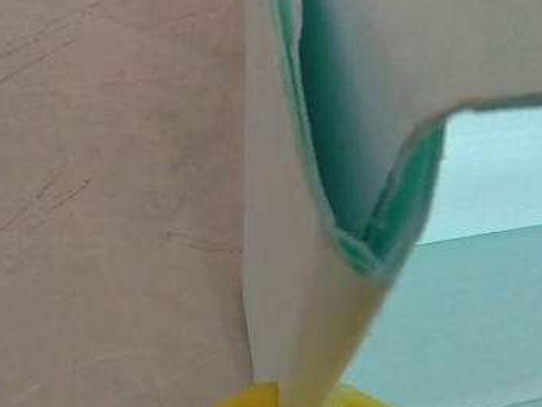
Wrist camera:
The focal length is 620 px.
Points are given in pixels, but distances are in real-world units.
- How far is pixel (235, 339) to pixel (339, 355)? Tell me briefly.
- The Euclidean distance from pixel (235, 339) to pixel (339, 355) measures 7.1 centimeters.
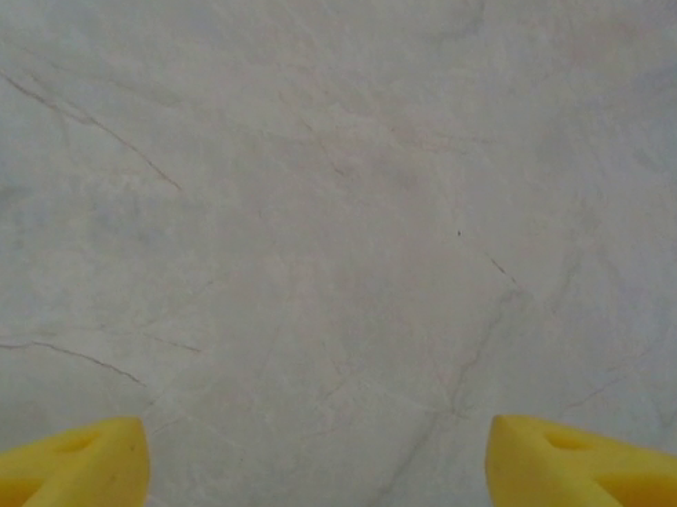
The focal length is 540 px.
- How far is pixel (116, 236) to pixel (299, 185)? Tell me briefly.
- The Euclidean distance from pixel (116, 236) to pixel (299, 185) measures 6.4 centimeters.
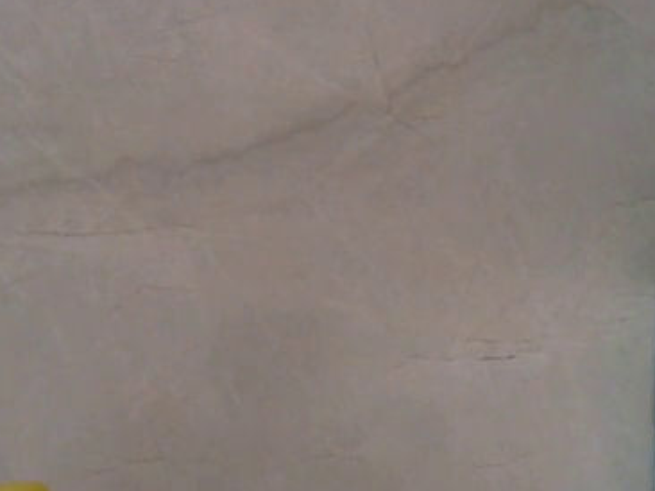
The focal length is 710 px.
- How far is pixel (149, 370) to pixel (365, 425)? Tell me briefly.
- The Euclidean distance from pixel (149, 370) to pixel (365, 425) measures 5.5 centimeters.
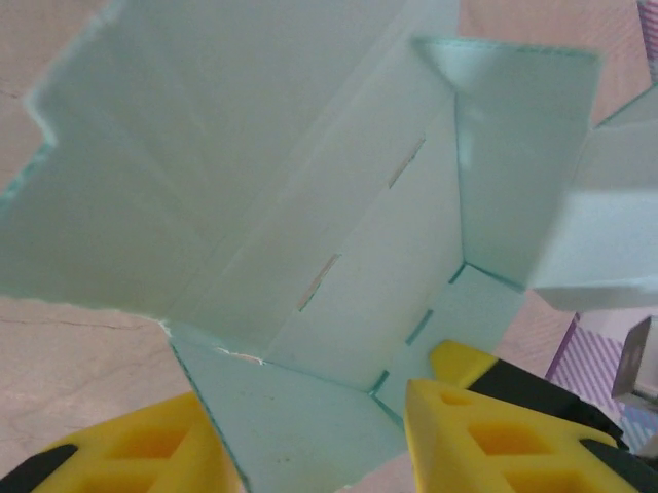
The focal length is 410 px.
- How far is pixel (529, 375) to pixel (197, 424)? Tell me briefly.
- The Euclidean distance from pixel (529, 375) to pixel (197, 424) measures 17.4 centimeters.
